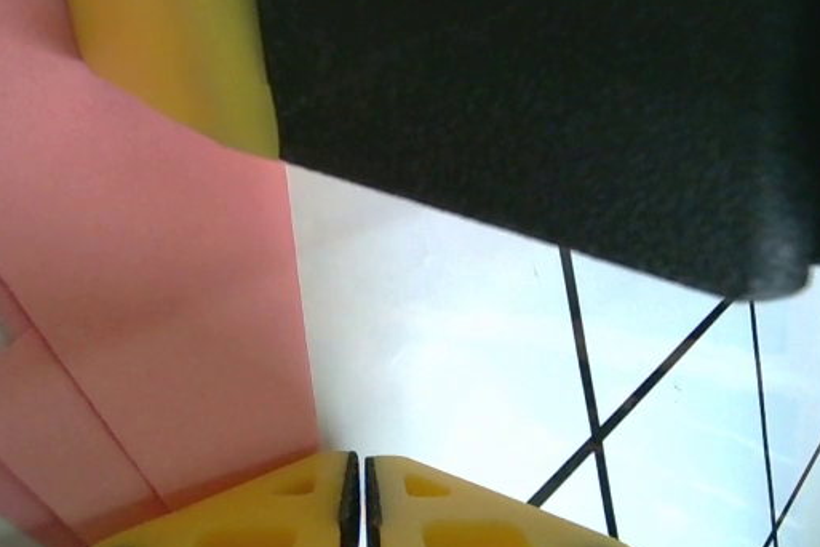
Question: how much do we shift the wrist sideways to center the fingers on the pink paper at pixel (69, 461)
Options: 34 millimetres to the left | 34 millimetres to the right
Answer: 34 millimetres to the left

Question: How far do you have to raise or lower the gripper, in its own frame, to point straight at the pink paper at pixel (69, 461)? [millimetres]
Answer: 19 millimetres up

